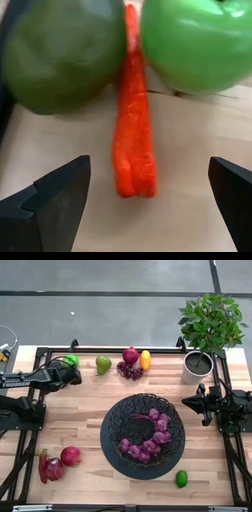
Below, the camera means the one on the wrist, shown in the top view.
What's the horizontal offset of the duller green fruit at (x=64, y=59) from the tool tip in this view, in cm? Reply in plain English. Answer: Should be 4.8 cm left.
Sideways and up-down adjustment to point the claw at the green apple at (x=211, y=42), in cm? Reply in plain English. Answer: You'd go 3.0 cm right and 5.7 cm up.
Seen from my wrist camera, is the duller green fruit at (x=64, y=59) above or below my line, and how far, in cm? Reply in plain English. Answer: Just 4.8 cm up.
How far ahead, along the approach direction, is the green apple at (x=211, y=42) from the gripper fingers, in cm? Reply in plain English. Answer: Roughly 2.9 cm ahead of the tips.
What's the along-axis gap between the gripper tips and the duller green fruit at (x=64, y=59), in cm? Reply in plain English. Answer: About 3.1 cm.
